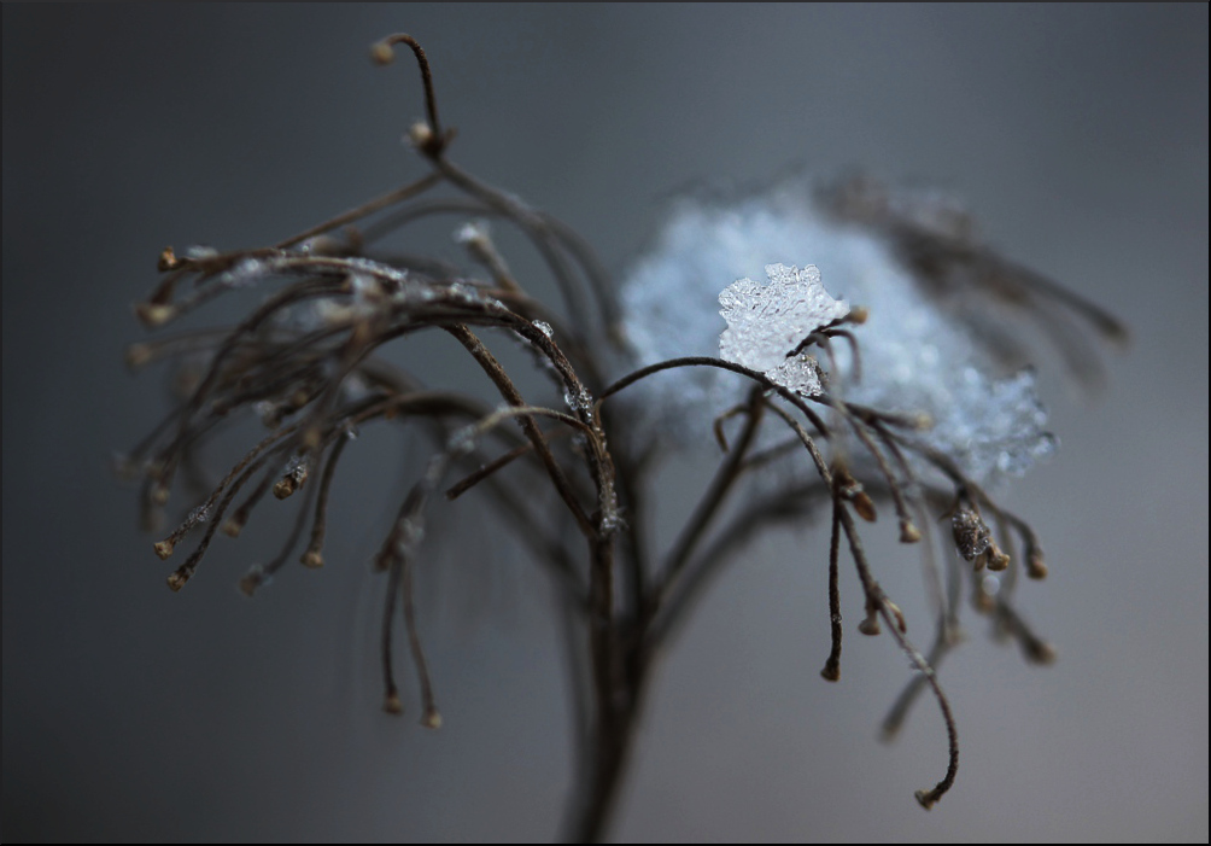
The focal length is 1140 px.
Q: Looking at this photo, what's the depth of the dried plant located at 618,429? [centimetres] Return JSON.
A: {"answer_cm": 6.6}
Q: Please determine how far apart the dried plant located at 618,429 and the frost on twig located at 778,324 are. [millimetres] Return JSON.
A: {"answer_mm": 19}
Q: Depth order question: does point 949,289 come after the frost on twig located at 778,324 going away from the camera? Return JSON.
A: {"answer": true}
